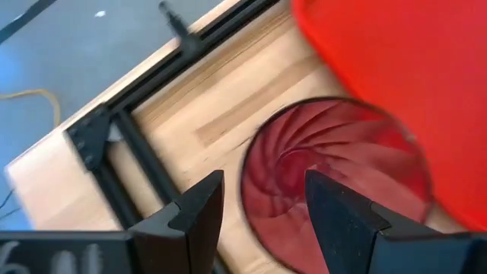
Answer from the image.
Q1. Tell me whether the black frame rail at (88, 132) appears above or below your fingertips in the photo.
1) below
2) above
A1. 2)

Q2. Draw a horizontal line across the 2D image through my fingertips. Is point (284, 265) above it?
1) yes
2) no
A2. 2)

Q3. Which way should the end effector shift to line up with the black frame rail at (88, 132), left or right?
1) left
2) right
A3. 1)

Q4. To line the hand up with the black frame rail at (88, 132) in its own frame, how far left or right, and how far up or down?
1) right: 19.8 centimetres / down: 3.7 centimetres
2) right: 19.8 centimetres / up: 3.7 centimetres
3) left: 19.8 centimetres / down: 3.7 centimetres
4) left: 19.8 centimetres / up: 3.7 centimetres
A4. 3)

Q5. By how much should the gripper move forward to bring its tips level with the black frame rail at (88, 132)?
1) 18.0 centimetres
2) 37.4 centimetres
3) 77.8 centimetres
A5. 1)

